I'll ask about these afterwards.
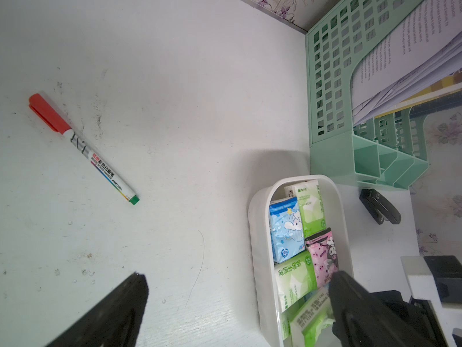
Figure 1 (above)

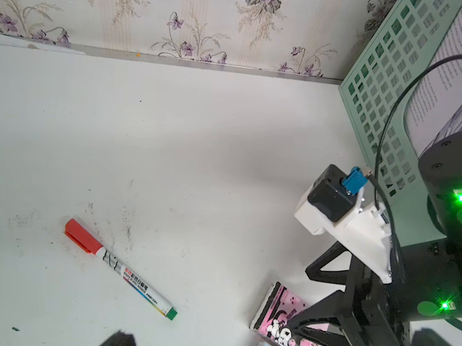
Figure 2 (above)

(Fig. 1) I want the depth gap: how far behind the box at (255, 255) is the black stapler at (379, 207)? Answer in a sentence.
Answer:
The camera's distance to the black stapler at (379, 207) is greater than its distance to the box at (255, 255) by 15.2 cm.
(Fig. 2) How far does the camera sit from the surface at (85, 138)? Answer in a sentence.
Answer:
The surface at (85, 138) appears at a camera distance of 39.0 cm.
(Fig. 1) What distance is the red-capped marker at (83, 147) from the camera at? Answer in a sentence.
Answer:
The camera is separated from the red-capped marker at (83, 147) by 22.1 cm.
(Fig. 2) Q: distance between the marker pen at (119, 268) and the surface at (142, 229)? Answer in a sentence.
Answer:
The distance from the marker pen at (119, 268) to the surface at (142, 229) is 4.6 cm.
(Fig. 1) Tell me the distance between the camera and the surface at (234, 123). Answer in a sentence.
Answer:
Measured from the camera, the surface at (234, 123) is 32.4 cm away.
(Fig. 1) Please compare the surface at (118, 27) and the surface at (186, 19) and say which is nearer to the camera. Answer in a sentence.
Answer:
The surface at (118, 27) and the surface at (186, 19) differ in depth, and the closer of them is the surface at (118, 27).
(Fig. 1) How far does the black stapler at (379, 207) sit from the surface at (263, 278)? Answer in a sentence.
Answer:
The direct distance between the surface at (263, 278) and the black stapler at (379, 207) works out to 35.4 cm.
